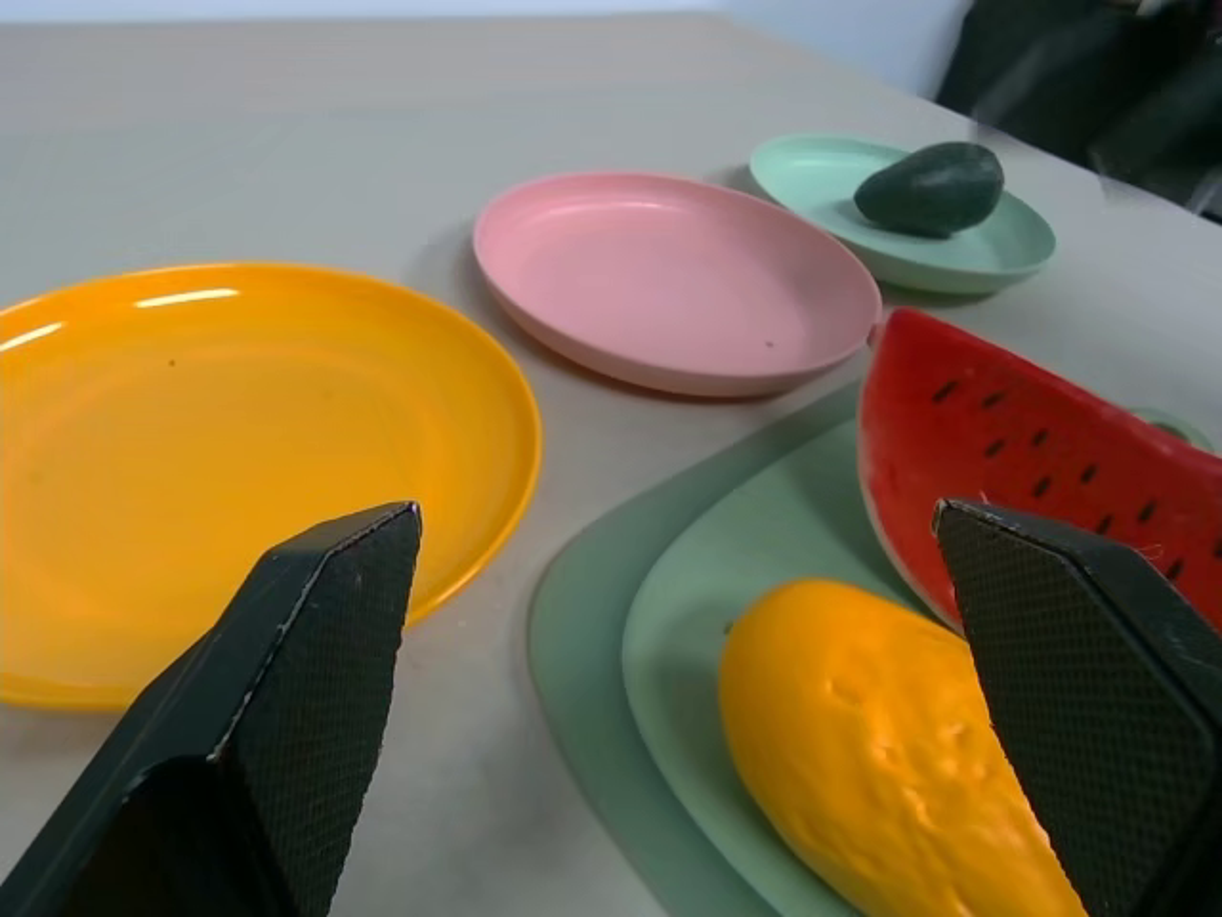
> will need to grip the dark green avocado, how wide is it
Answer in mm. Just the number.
52
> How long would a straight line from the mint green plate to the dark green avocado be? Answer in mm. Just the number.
61
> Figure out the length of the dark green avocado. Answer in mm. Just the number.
77
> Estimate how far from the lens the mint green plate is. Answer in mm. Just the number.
450
